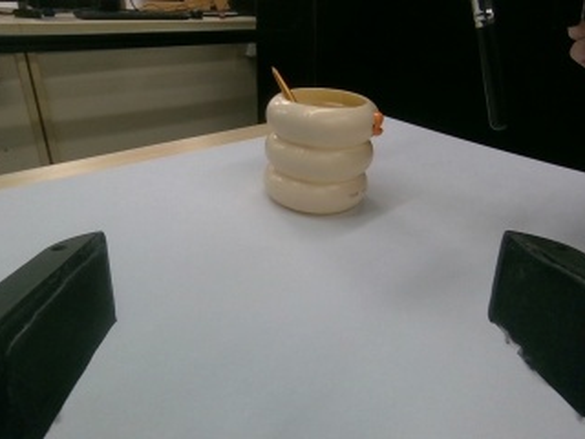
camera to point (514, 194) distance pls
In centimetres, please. approx. 45.1 cm
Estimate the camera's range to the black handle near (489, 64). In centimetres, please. approx. 28.7 cm
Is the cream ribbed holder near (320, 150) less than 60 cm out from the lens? yes
